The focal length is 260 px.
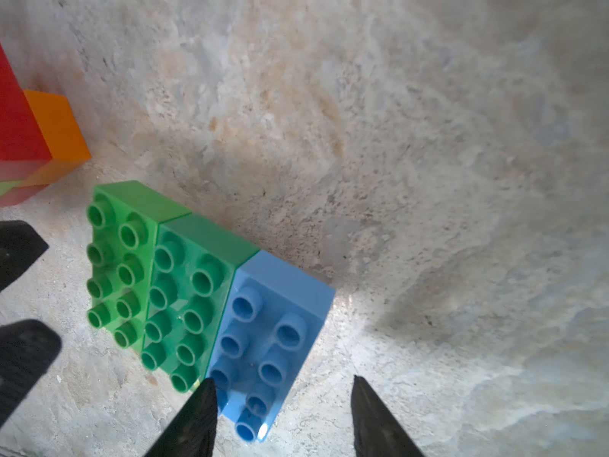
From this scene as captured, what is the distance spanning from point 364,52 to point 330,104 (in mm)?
17

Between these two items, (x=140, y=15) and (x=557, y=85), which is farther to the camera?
(x=140, y=15)

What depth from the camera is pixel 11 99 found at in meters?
0.11

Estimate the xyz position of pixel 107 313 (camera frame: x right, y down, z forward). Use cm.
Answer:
(-9.5, 3.8, 11.4)

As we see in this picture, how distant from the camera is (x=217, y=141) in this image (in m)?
0.11

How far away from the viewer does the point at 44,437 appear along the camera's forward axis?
270 mm

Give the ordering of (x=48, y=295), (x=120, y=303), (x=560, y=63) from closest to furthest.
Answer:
(x=560, y=63) → (x=120, y=303) → (x=48, y=295)

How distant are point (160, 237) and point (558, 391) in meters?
0.16

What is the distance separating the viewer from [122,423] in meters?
0.20

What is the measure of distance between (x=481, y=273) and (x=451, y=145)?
4.3cm

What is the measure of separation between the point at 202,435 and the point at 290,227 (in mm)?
75

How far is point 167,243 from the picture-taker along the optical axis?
0.09m

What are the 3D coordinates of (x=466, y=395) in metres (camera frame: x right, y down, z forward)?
(0.066, 0.064, 0.109)

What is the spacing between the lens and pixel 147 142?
0.13 m

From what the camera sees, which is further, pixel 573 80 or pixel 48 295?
pixel 48 295

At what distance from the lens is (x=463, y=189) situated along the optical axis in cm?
9.2

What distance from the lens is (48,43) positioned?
0.429 ft
